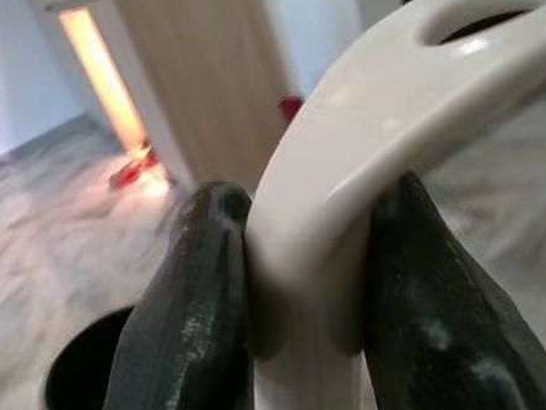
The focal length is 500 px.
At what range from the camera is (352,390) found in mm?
92

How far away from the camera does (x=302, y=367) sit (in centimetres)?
8.1

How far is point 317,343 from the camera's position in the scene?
0.08 m

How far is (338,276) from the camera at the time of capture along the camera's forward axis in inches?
2.67

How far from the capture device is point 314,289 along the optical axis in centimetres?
6.9

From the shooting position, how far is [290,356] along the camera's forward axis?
0.08 m

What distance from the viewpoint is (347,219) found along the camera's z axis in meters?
0.06

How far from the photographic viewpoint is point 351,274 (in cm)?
6.8
